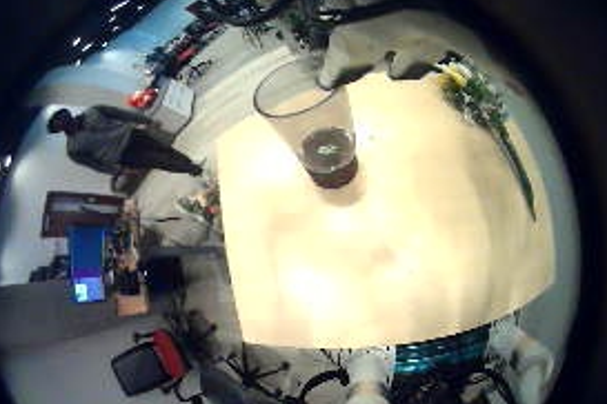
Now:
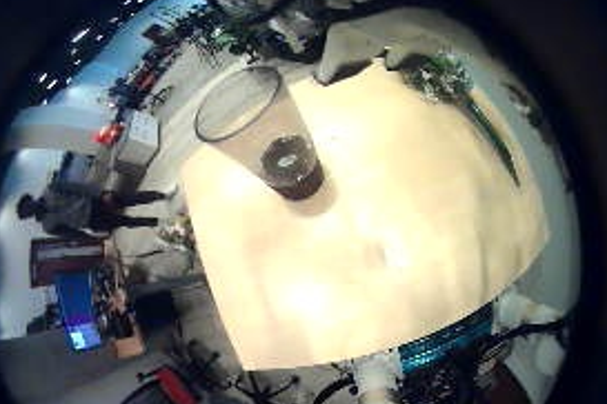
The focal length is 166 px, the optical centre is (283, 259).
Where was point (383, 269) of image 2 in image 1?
[395, 269]
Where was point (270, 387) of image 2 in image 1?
[259, 368]
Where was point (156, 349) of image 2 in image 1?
[157, 312]
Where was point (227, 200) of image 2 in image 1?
[259, 178]
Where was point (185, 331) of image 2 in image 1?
[188, 300]
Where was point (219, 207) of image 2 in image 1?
[249, 183]
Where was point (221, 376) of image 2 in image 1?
[214, 349]
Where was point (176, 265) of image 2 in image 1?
[192, 233]
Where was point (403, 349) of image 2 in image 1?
[399, 350]
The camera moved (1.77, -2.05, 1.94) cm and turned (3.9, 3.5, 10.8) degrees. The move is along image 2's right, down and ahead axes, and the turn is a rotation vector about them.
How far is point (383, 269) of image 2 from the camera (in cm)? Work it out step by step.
Same point in image 1: (395, 269)
Lens distortion: too large to triangulate
Depth ≈ 31.7 cm
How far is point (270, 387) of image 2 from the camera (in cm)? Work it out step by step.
Same point in image 1: (259, 368)
Lens distortion: too large to triangulate
Depth ≈ 133.0 cm
